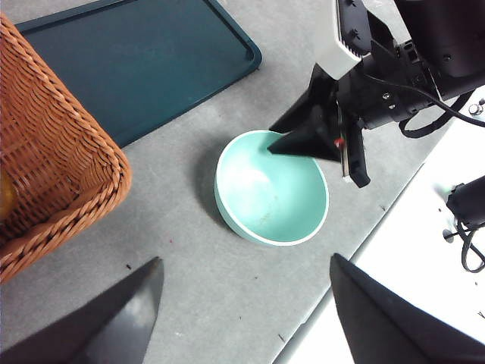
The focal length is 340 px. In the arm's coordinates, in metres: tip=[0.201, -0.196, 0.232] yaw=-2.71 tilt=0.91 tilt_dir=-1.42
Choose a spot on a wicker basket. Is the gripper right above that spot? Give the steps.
Wicker basket: at (70, 172)
Spot straight below the gripper: (168, 329)
Gap right in the image ≈ -0.102 m
Gap up in the image ≈ 0.122 m
Image right, in the arm's axes = (cos(yaw), sin(yaw)) = (cos(-2.71), sin(-2.71)) = (-0.908, -0.418)
Image up, in the arm's axes = (-sin(yaw), cos(yaw)) = (0.418, -0.908)
Move = gap right × image right + gap up × image up = -0.102 × (-0.908, -0.418) + 0.122 × (0.418, -0.908) = (0.144, -0.068) m
New position = tip + move = (0.201, -0.196) + (0.144, -0.068) = (0.345, -0.264) m
Length of the move = √(0.144² + (-0.068)²) = 0.159 m
Lined up (within 0.02 m)? 0.159 ≥ 0.02, so no
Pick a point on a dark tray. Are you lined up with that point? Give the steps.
Dark tray: at (140, 61)
Spot straight below the gripper: (168, 329)
Gap right in the image ≈ -0.065 m
Gap up in the image ≈ 0.277 m
Image right, in the arm's axes = (cos(yaw), sin(yaw)) = (cos(-2.71), sin(-2.71)) = (-0.908, -0.418)
Image up, in the arm's axes = (-sin(yaw), cos(yaw)) = (0.418, -0.908)
Move = gap right × image right + gap up × image up = -0.065 × (-0.908, -0.418) + 0.277 × (0.418, -0.908) = (0.175, -0.224) m
New position = tip + move = (0.201, -0.196) + (0.175, -0.224) = (0.376, -0.420) m
Length of the move = √(0.175² + (-0.224)²) = 0.284 m
Lined up (within 0.02 m)? 0.284 ≥ 0.02, so no
